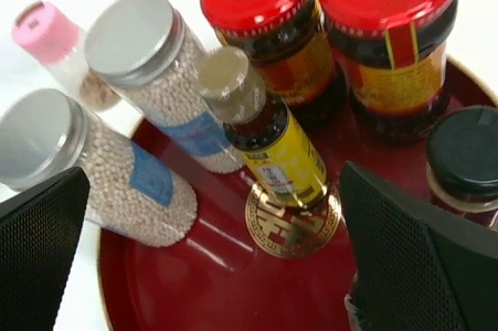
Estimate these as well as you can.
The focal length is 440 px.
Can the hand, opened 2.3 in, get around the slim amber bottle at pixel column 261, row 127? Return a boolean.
True
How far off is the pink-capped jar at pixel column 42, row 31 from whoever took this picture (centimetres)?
35.8 cm.
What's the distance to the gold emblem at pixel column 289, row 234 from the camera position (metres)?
0.306 m.
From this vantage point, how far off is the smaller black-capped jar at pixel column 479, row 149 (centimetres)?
18.4 cm.
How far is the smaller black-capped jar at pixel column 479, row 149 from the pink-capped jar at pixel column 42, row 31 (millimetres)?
325 mm.
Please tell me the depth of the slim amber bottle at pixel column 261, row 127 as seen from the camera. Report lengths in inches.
8.7 in.
